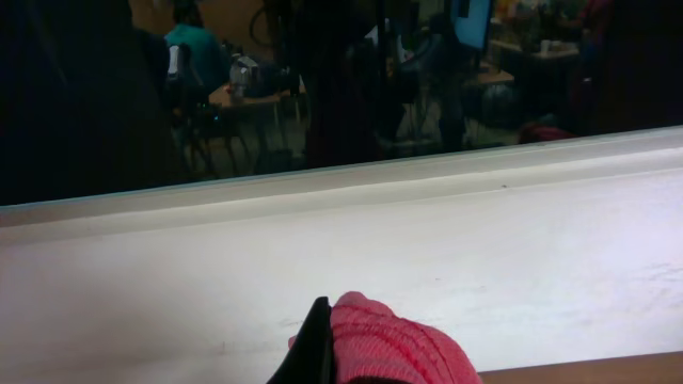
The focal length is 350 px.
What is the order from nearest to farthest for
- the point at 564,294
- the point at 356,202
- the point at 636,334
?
the point at 356,202 → the point at 564,294 → the point at 636,334

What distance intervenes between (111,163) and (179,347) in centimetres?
28.8

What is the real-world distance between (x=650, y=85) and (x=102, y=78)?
0.667 m

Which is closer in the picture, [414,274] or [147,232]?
[147,232]

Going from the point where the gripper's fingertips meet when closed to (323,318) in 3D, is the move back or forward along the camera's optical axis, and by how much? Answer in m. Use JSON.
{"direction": "back", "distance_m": 0.017}

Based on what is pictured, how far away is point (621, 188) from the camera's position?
42.1 centimetres

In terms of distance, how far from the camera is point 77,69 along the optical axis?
16.08 inches

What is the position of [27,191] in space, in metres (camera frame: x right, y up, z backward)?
(-0.440, 0.002, -0.478)

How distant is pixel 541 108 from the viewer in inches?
16.90

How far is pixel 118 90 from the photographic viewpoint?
1.371 feet

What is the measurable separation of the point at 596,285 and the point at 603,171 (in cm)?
19.1

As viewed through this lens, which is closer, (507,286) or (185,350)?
(507,286)

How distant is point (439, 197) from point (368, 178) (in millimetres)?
88

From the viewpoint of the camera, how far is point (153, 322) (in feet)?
1.627

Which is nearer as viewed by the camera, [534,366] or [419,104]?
[419,104]

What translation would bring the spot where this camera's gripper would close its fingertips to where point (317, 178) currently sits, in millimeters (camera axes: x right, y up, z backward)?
(-29, 51, -328)

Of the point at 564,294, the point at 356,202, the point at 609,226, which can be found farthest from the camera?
the point at 564,294

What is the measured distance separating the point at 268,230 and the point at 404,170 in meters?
0.183

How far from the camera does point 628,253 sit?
47.2 cm

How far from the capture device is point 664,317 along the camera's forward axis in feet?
1.772

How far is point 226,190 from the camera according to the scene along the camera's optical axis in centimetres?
42.3

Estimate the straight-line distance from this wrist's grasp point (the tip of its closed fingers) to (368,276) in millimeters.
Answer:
385

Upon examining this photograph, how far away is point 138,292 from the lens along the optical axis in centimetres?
46.8

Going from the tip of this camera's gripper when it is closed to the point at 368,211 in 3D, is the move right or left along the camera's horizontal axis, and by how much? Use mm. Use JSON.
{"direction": "right", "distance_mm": 33}

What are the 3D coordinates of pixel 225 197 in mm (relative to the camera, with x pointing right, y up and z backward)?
(-140, -6, -416)

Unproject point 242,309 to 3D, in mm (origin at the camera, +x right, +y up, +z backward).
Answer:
(-142, -166, -491)

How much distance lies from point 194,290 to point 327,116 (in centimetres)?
29.4
